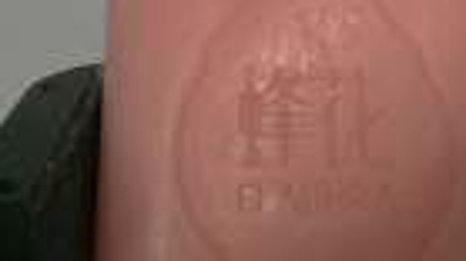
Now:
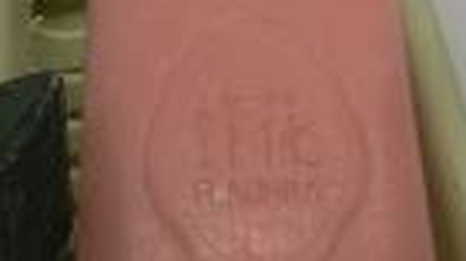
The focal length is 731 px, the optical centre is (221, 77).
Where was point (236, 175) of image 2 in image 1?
moved
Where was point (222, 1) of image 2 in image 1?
moved
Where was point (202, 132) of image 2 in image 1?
moved
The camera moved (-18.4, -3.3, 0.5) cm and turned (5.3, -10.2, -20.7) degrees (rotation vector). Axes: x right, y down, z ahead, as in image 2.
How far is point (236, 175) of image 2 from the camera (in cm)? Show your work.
Match in image 1: it moved, so can't triangulate
Estimated depth ≈ 10.4 cm
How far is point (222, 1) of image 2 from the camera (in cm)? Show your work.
Match in image 1: it moved, so can't triangulate
Estimated depth ≈ 11.6 cm
